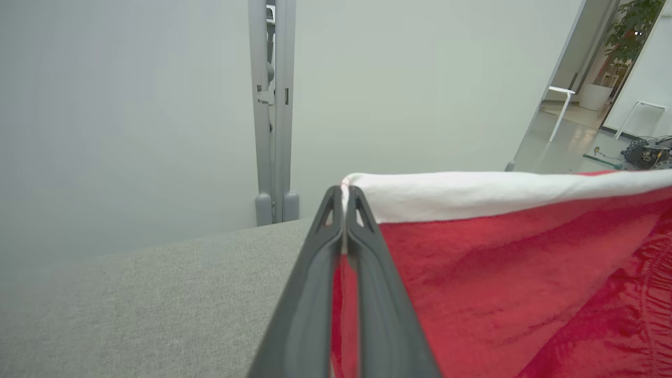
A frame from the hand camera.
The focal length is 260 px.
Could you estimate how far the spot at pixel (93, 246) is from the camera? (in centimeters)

52.4

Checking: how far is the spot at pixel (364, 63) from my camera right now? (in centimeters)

57.1

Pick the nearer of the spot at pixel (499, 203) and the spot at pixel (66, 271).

spot at pixel (499, 203)

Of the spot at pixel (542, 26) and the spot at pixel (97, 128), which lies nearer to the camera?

spot at pixel (97, 128)

